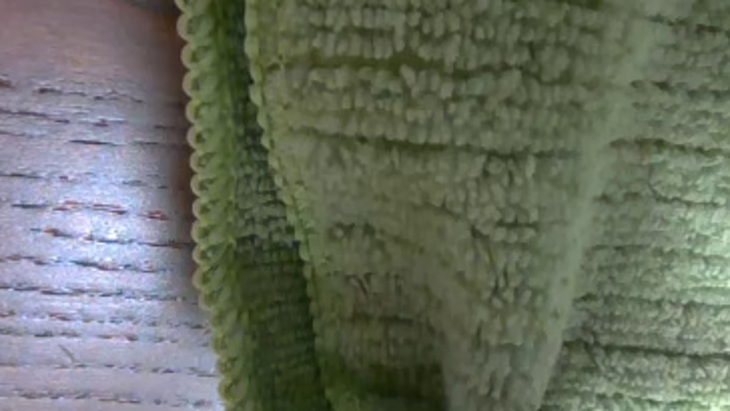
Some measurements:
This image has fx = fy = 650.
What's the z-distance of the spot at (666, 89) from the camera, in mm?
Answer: 82 millimeters.
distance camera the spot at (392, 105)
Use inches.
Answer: 3.1 inches.
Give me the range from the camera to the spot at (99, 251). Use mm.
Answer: 87 millimeters.
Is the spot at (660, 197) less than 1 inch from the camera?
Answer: No.
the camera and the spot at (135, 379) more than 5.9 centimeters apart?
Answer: Yes.
